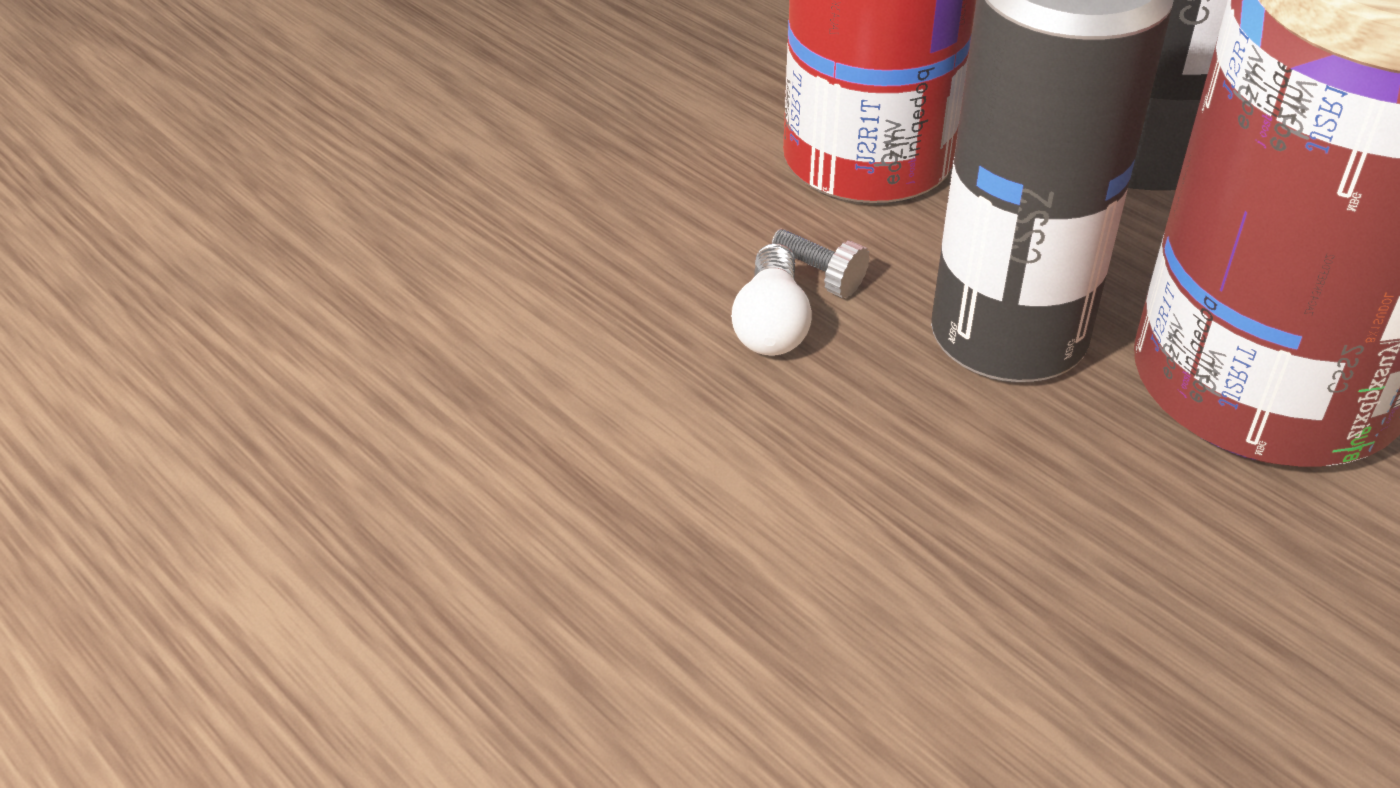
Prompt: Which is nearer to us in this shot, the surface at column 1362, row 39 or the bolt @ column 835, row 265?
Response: Comparing how far the surface at column 1362, row 39 and the bolt @ column 835, row 265 are from the camera, the nearer is the surface at column 1362, row 39.

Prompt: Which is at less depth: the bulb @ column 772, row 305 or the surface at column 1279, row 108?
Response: Of the bulb @ column 772, row 305 and the surface at column 1279, row 108, nearest the camera position is the surface at column 1279, row 108.

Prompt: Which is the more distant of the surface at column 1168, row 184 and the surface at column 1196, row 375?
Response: Between the surface at column 1196, row 375 and the surface at column 1168, row 184, the one that lies farther from the camera is the surface at column 1168, row 184.

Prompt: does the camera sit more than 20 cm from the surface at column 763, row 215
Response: yes

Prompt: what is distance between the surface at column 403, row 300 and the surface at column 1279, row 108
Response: The distance of the surface at column 403, row 300 from the surface at column 1279, row 108 is about 28.9 cm.

